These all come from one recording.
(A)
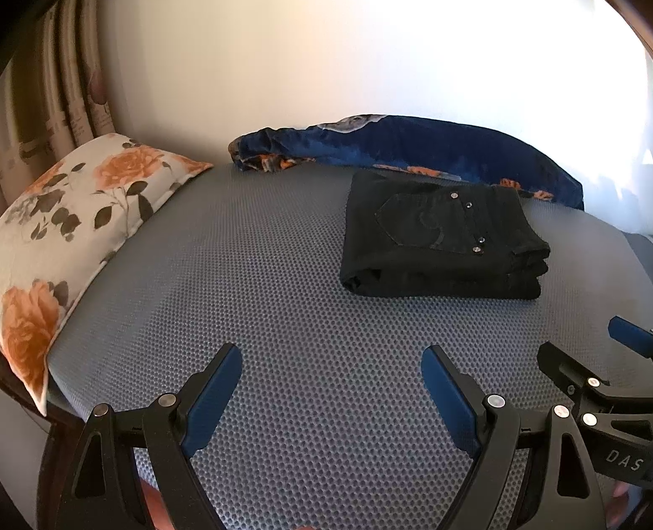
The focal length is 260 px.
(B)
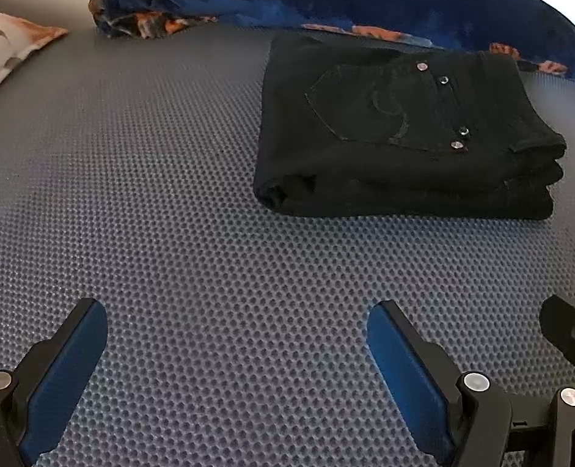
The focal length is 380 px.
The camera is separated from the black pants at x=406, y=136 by 25.4 centimeters.
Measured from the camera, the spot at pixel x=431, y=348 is 8.8 centimeters away.
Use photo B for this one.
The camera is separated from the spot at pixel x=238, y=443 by 17.5 centimeters.
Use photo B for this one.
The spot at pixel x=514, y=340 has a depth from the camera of 20.8 centimeters.
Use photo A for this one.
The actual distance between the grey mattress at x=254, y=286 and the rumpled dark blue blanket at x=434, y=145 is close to 40.2 centimeters.
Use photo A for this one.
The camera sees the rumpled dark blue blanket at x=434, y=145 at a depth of 42.1 centimeters.
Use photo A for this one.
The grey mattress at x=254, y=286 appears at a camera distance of 29.1 centimeters.
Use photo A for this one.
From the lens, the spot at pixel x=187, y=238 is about 37.1 centimeters away.
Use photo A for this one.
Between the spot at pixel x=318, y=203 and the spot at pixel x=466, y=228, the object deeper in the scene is the spot at pixel x=318, y=203.
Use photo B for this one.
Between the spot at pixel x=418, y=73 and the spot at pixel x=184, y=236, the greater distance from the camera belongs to the spot at pixel x=418, y=73.
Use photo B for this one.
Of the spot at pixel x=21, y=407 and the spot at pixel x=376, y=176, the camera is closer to the spot at pixel x=21, y=407.
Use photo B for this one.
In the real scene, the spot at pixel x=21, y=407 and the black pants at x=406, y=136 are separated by 26.3 centimeters, point to point.
